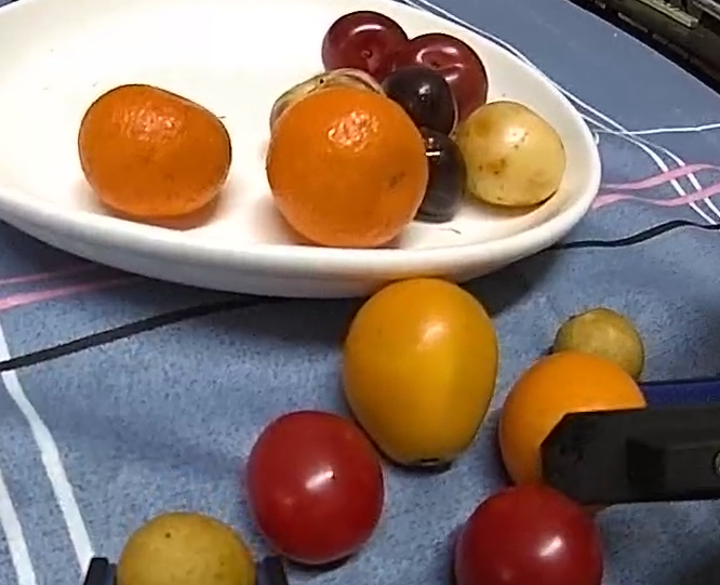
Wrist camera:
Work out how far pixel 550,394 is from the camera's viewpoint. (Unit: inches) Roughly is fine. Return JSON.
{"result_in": 6}
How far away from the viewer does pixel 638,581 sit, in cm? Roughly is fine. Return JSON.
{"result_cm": 14}
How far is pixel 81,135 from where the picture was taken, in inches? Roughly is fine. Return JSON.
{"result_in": 7}
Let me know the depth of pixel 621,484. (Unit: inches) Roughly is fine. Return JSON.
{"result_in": 5}
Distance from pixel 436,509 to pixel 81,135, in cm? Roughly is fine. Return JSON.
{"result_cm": 14}
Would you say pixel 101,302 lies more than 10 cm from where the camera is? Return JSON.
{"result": true}
